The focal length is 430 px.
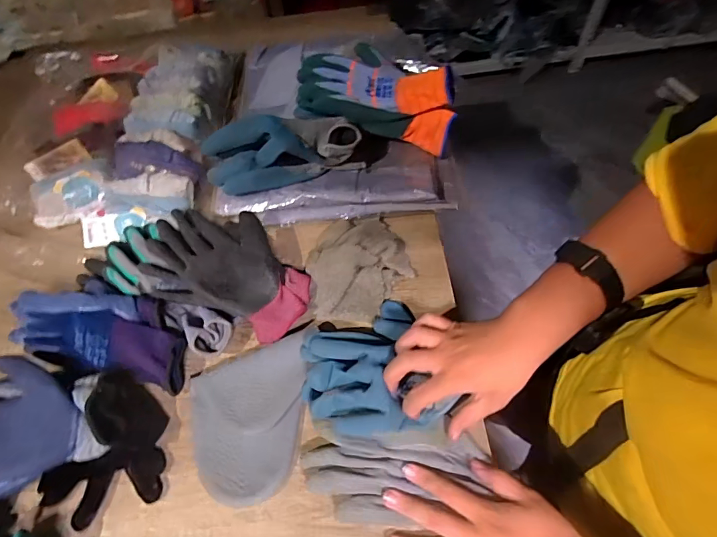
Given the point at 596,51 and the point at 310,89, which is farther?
the point at 596,51

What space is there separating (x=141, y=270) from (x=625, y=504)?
587 millimetres

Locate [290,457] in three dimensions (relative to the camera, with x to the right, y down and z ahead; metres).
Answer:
(-0.069, 0.194, 0.438)

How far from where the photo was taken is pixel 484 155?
1.90m

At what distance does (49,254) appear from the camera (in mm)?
606

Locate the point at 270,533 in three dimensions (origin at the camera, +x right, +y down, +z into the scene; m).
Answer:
(-0.085, 0.257, 0.416)

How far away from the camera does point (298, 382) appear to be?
469 mm

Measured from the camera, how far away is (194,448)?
1.499 ft

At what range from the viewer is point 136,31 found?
5.146 feet

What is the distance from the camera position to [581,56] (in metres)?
2.21

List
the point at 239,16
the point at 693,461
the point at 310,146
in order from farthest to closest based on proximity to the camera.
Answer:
1. the point at 239,16
2. the point at 310,146
3. the point at 693,461

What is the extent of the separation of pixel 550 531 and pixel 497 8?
228.9 centimetres

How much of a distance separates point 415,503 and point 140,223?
0.50 meters

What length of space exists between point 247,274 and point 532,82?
7.116 ft

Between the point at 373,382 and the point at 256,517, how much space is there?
17.5cm

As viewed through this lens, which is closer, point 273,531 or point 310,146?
point 273,531

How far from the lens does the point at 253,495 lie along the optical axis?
0.42 m

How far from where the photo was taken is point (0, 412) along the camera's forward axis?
1.457 ft

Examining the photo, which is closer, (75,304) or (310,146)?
(75,304)

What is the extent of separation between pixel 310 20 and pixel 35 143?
57.3cm

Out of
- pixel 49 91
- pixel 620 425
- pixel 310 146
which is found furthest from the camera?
pixel 49 91

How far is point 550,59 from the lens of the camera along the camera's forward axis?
2181 mm

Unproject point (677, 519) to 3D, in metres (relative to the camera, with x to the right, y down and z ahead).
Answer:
(0.249, 0.196, 0.335)
